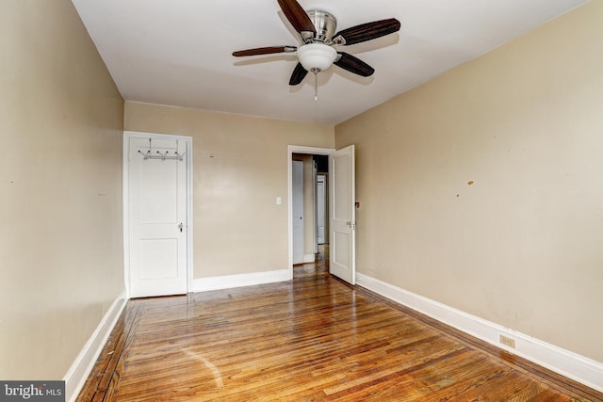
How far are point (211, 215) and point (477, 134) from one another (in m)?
3.39

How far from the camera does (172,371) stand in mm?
2061

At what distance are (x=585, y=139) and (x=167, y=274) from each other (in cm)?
448

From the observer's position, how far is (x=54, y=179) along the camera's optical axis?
158 cm

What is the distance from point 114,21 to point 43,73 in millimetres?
881

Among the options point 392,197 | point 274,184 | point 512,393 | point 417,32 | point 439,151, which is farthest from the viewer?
point 274,184

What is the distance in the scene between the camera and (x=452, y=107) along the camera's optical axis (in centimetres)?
276

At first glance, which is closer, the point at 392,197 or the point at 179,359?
the point at 179,359

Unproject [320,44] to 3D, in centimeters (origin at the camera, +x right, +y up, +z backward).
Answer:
(13, 108, -189)

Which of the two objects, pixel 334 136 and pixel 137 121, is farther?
pixel 334 136

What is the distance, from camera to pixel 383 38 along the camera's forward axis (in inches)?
89.0

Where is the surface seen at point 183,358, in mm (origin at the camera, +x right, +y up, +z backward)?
(-969, -1290, -2236)

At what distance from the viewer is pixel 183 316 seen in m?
3.05

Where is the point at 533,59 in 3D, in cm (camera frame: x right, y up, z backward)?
(182, 111, -214)

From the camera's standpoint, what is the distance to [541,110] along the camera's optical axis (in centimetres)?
210

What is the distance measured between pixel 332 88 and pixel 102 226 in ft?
9.18

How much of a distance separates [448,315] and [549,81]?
7.33 feet

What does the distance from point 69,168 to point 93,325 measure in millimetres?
1317

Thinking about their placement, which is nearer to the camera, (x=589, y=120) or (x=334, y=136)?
(x=589, y=120)

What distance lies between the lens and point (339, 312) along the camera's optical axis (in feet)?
10.2

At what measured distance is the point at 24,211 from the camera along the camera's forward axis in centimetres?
127

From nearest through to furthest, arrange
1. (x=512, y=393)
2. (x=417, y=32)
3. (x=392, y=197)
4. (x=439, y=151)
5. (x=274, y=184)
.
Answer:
(x=512, y=393)
(x=417, y=32)
(x=439, y=151)
(x=392, y=197)
(x=274, y=184)

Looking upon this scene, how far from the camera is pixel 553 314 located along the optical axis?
2.03m
